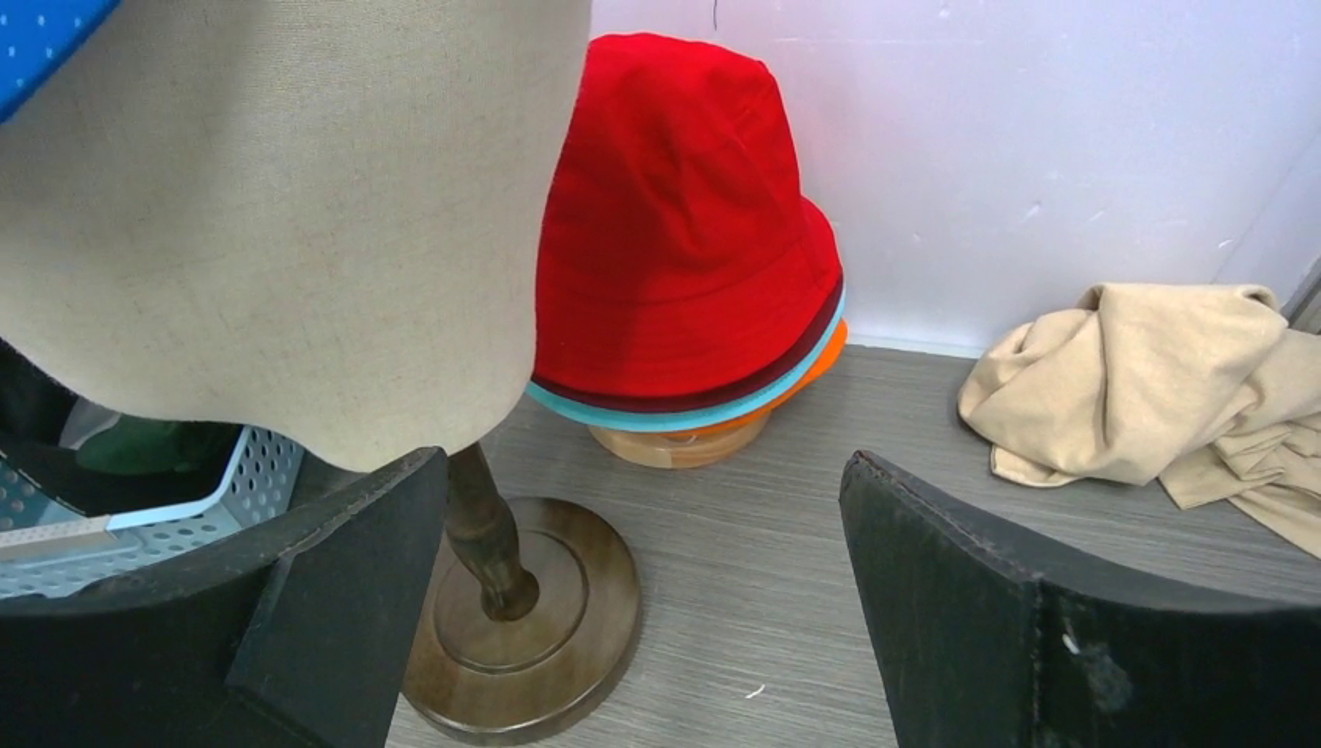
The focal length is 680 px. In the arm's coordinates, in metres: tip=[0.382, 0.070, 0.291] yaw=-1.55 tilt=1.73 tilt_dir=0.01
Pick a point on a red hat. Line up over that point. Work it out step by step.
Red hat: pixel (687, 218)
Spot straight below the gripper: below the picture
Gap right in the picture ≈ 0.017 m
Gap up in the picture ≈ 0.215 m
Picture right, in the arm's axes = (cos(yaw), sin(yaw)) = (cos(-1.55), sin(-1.55)) = (0.021, -1.000)
Picture up, in the arm's axes = (-sin(yaw), cos(yaw)) = (1.000, 0.021)
Move = gap right × picture right + gap up × picture up = 0.017 × (0.021, -1.000) + 0.215 × (1.000, 0.021) = (0.215, -0.012) m
Goal = tip + move = (0.382, 0.070) + (0.215, -0.012) = (0.597, 0.058) m
Distance to move = √(0.215² + (-0.012)²) = 0.215 m
Lined up before the move (within 0.02 m)? 0.215 ≥ 0.02, so no
